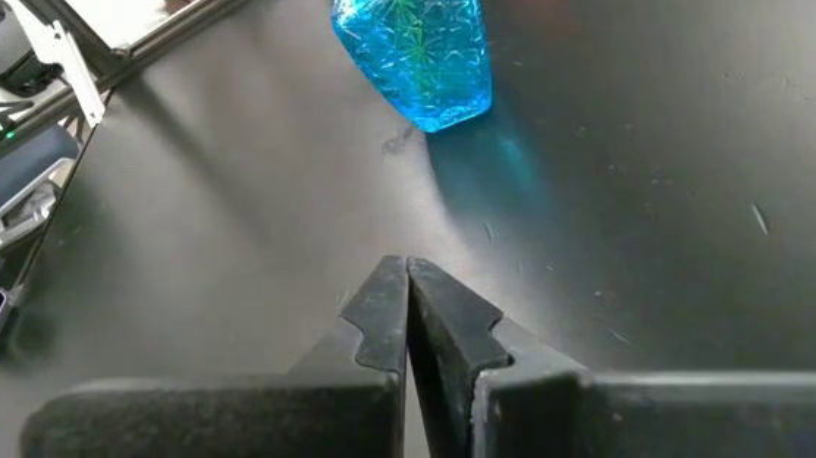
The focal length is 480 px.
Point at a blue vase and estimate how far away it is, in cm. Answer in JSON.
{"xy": [408, 27], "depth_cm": 22.0}
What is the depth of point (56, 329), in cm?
33.6
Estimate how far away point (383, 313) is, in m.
0.075
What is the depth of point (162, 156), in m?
0.453
